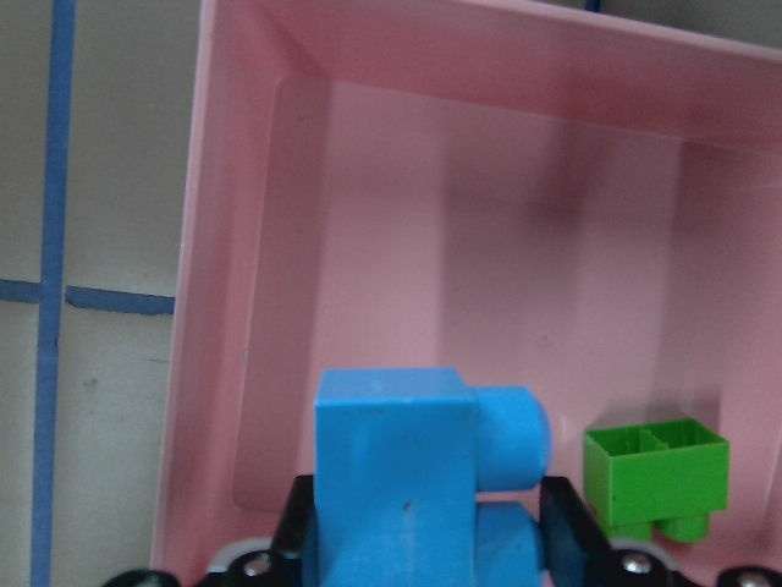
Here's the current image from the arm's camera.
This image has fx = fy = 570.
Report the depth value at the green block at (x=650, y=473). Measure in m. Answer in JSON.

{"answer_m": 0.286}

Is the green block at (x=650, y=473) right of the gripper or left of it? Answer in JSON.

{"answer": "right"}

